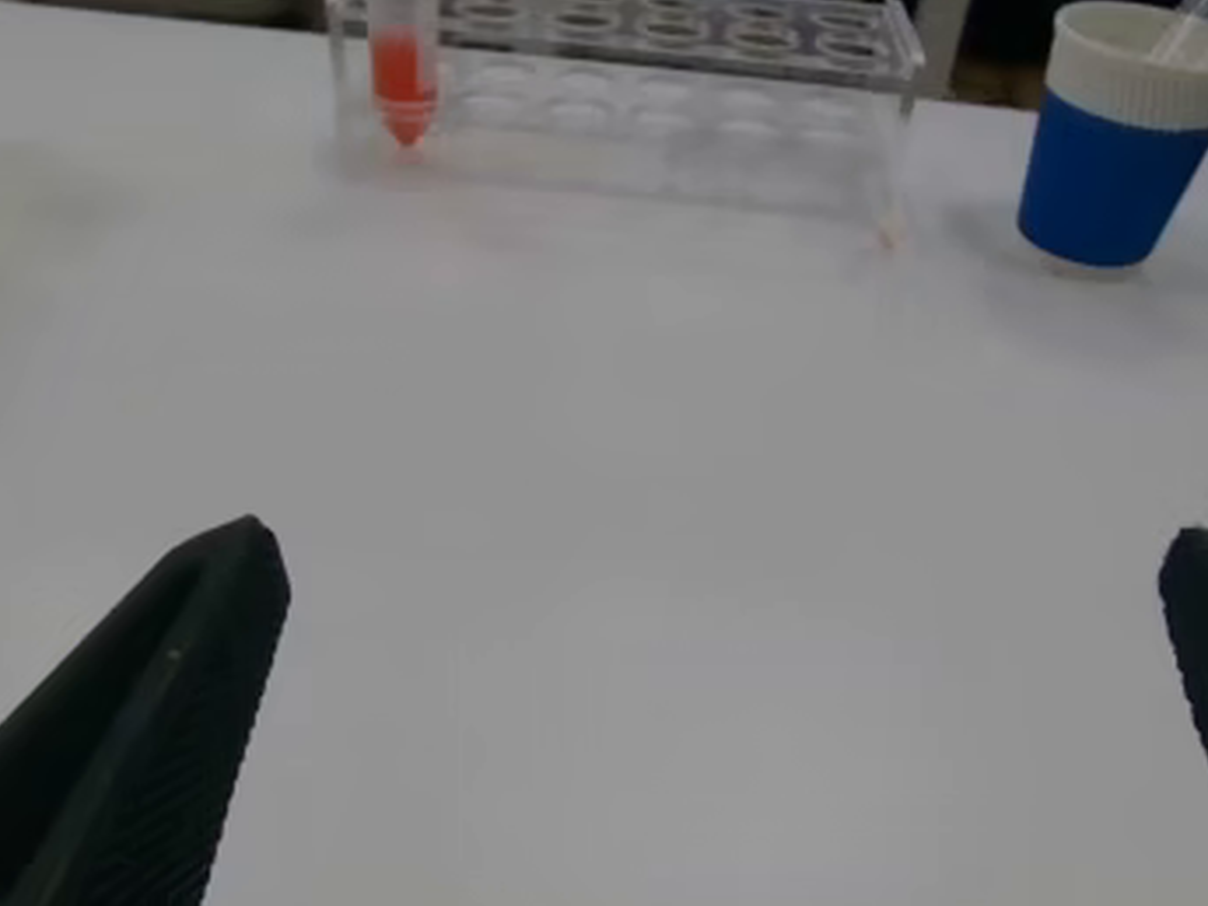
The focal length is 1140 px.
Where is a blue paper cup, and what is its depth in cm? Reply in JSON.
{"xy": [1132, 113], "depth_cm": 42.9}
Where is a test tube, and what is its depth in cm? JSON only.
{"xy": [411, 68], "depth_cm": 46.4}
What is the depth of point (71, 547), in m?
0.317
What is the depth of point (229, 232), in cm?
45.3
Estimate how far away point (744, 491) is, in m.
0.362
